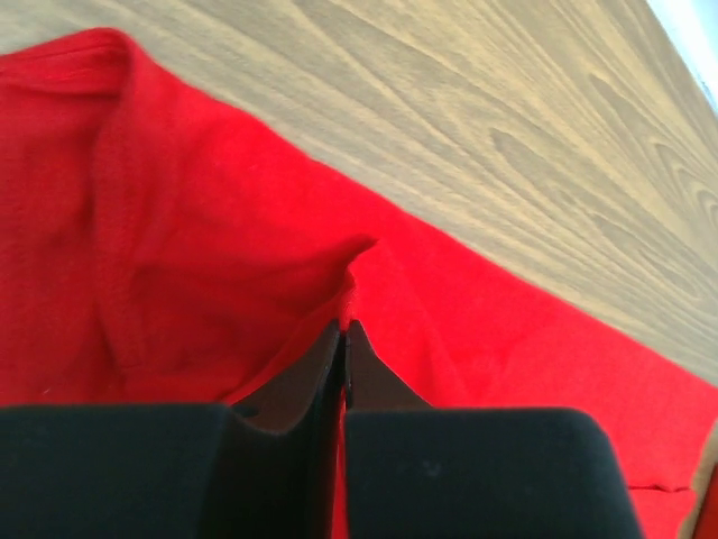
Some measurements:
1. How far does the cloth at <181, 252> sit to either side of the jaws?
From here, 55 mm left.
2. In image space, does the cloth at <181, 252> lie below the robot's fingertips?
No.
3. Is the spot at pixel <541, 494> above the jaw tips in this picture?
No.
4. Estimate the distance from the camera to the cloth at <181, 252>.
The cloth at <181, 252> sits about 148 mm away.
